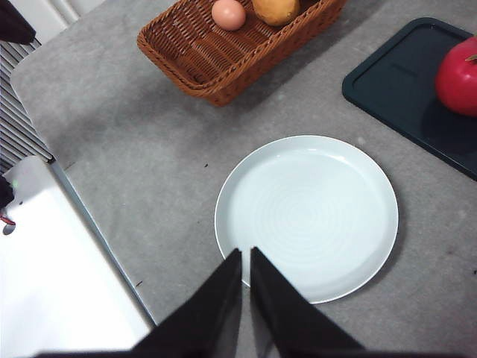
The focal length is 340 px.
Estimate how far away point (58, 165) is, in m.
0.504
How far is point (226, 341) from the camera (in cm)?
8.7
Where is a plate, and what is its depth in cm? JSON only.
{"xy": [305, 216], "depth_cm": 35.5}
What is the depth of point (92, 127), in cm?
51.4
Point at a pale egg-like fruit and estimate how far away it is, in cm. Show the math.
Location: (229, 13)
Opposite edges: (212, 15), (246, 15)
Apparent size = 246 - 212 = 34 px
Actual size ≈ 5.1 cm
Distance = focal length × actual size / apparent size = 340 × 5.1 / 34 = 51.0 cm
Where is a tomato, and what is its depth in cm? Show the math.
Location: (458, 74)
Opposite edges: (455, 45), (455, 112)
Apparent size = 112 - 45 = 67 px
Actual size ≈ 6.5 cm
Distance = focal length × actual size / apparent size = 340 × 6.5 / 67 = 33.0 cm
